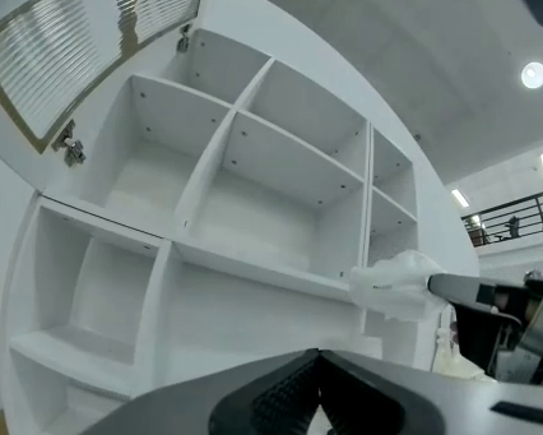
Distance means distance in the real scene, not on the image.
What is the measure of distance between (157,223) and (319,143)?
2.288 ft

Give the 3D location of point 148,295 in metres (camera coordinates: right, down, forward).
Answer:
(-0.200, 0.113, 0.277)

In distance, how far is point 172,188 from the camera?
58.5 cm

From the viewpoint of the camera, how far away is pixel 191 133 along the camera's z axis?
546mm

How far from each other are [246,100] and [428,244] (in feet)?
4.297

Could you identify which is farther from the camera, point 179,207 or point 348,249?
point 348,249

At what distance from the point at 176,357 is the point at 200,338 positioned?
0.085m

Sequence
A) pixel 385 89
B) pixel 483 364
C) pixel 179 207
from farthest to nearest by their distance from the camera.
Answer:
pixel 385 89 → pixel 179 207 → pixel 483 364

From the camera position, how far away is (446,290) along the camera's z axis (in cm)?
13.9

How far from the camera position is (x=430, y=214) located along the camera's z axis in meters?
1.142

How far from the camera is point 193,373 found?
1.378 feet

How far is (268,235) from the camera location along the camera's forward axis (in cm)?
64.0

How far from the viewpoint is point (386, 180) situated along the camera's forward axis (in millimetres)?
833

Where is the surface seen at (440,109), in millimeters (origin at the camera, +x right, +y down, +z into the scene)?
(3327, -2514, 2921)

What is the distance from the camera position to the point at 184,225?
373 mm

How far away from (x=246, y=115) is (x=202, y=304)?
0.490m

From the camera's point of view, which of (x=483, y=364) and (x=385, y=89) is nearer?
(x=483, y=364)

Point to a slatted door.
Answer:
(88, 35)
